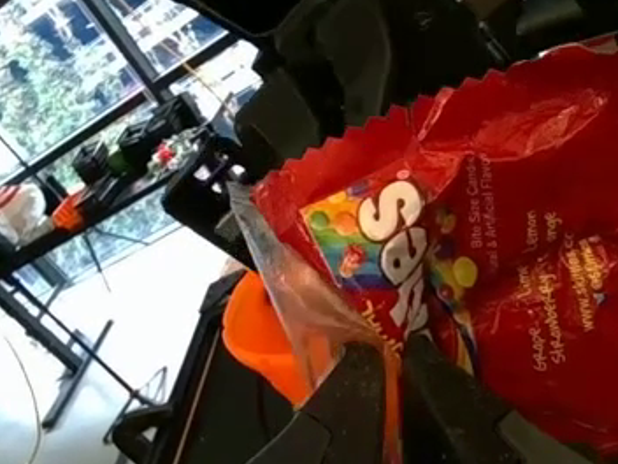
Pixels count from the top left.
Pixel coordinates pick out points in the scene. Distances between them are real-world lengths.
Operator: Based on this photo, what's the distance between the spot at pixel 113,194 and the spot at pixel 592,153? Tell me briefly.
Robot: It comes to 2.13 m.
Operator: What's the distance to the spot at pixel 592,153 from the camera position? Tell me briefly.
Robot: Estimated at 0.10 m.
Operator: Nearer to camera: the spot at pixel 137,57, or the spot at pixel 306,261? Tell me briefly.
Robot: It looks like the spot at pixel 306,261 is nearer.
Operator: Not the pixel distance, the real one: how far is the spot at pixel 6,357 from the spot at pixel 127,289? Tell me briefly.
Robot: Around 0.93 m, point to point.
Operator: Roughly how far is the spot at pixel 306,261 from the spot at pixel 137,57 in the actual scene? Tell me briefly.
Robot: approx 3.62 m
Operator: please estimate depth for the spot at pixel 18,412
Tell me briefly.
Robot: Around 2.94 m.
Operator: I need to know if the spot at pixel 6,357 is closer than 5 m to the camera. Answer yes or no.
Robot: Yes.
